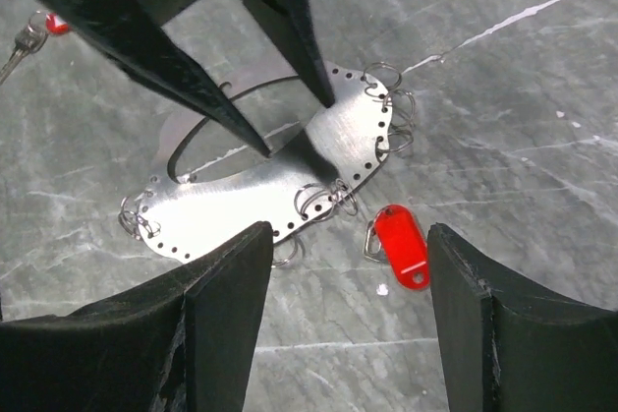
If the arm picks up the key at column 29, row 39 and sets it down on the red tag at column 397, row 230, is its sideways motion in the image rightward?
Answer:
yes
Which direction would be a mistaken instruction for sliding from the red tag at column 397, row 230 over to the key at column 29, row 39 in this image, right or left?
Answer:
right
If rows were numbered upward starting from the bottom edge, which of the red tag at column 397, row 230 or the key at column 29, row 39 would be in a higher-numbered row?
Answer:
the key
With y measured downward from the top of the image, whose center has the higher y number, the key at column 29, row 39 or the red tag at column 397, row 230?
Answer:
the red tag
